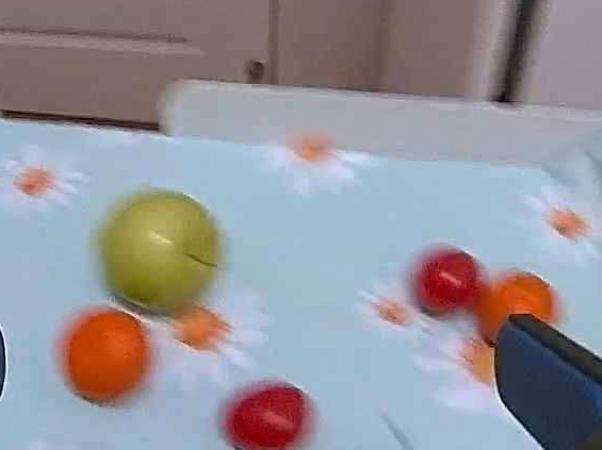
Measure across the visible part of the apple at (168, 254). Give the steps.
Physical size ≈ 5.4 cm
Edge pixels: (104, 222), (214, 277)
Size in the image = sqrt((214 - 104)^2 + (277 - 222)^2) = 123 px
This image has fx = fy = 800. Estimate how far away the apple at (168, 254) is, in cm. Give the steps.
Distance from the camera = focal length * physical size / size in the image = 800 * 5.4 / 123 = 35.1 cm
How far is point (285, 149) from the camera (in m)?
0.442
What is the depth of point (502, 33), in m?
0.469
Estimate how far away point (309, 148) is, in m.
0.441
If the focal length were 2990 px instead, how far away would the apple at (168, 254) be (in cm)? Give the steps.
Distance from the camera = focal length * physical size / size in the image = 2990 * 5.4 / 123 = 131.3 cm
